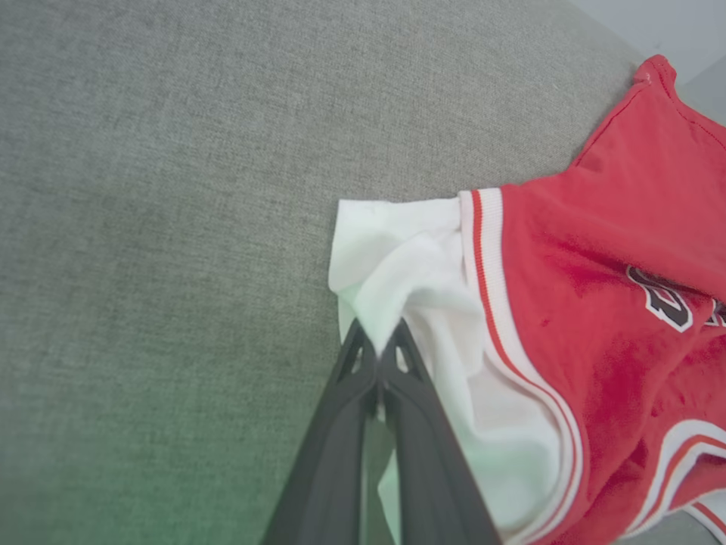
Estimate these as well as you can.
**Distance of the surface at (243, 271) from the lens in centimetres?**
11.3

**Work out how far the surface at (243, 271) is from the surface at (306, 132). Give it in centimetres.**
5.5

**The surface at (560, 160): how much farther than the surface at (172, 307) in centimetres?**
7.3

**What is the distance between the camera and the surface at (481, 386) in centimetres?**
11.3

**What distance separates the surface at (191, 378) from the camera in centimetres?**
10.4

